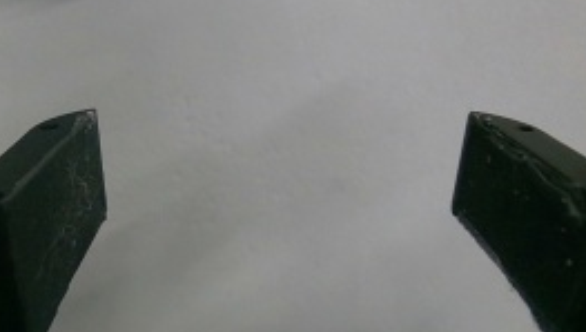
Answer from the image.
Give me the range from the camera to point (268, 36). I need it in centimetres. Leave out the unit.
16.3
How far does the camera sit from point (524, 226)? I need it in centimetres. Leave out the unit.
8.9
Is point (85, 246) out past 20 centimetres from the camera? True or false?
False.
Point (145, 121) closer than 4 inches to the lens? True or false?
False.
